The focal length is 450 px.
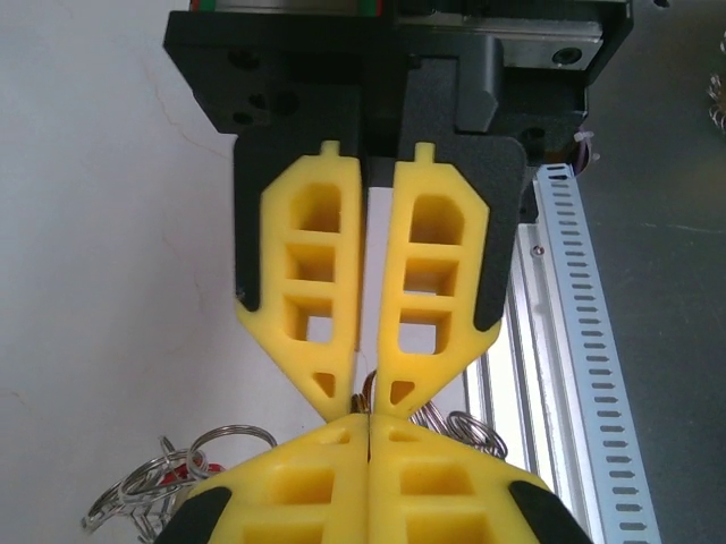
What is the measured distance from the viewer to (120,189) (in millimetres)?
427

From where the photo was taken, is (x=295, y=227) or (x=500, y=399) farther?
(x=500, y=399)

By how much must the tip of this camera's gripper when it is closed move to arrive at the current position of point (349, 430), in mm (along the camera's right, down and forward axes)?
(-4, -5, -11)

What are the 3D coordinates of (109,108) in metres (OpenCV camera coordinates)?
(-0.271, -0.174, 0.471)

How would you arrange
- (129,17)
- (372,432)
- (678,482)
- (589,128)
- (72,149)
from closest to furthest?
(372,432)
(678,482)
(72,149)
(589,128)
(129,17)

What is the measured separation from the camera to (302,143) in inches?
3.63

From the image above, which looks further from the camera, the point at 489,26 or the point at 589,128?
the point at 589,128

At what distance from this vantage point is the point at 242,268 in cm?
9.5

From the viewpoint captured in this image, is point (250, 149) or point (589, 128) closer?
point (250, 149)

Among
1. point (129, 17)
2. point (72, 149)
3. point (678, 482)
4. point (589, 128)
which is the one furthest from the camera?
point (129, 17)

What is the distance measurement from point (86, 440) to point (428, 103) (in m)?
0.362

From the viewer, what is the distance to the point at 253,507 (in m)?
0.060

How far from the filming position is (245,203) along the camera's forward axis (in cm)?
9.4

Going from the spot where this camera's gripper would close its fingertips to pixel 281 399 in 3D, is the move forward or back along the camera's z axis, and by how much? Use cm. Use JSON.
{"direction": "forward", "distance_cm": 25.3}

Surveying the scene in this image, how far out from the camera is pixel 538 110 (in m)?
0.111

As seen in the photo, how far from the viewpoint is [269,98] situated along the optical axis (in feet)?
0.330

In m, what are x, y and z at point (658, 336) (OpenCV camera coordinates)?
(0.252, 0.055, 0.377)

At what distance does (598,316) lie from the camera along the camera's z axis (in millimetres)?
383

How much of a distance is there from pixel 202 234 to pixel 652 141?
0.473 meters

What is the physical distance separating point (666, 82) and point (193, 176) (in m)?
0.539

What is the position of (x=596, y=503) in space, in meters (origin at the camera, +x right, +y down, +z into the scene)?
(0.168, 0.168, 0.320)

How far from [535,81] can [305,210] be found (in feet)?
0.218

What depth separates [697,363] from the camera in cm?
36.8

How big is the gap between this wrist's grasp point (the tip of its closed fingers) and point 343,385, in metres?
0.012

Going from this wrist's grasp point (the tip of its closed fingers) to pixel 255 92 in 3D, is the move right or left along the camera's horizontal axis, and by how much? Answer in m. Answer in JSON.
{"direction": "left", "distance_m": 0.027}

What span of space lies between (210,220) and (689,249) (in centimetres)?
44.9
